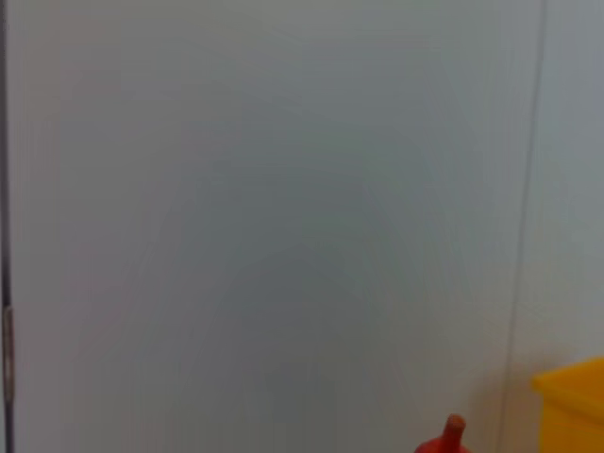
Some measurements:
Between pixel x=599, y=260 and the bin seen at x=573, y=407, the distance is 23.6 centimeters.
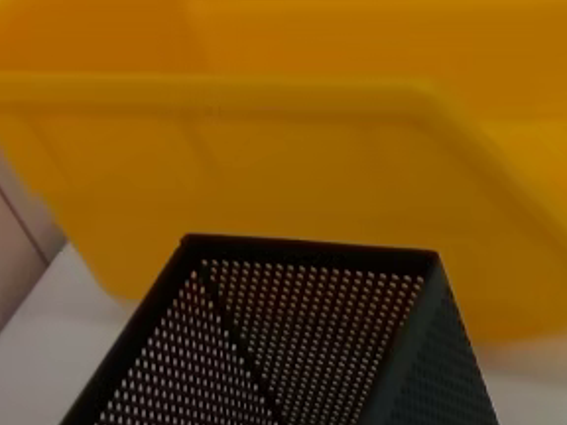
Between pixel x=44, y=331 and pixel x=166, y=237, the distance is 8.5 centimeters.
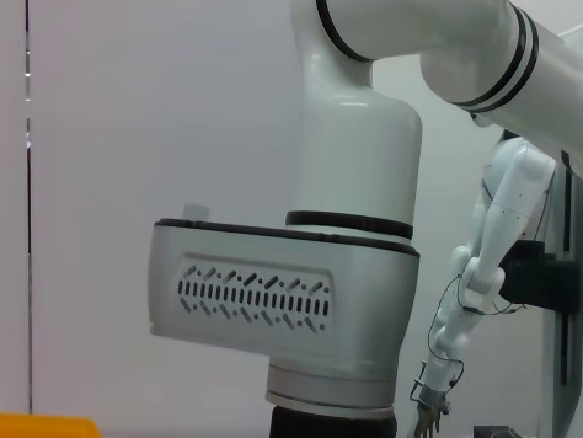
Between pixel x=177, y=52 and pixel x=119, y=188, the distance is 17.1 centimeters.
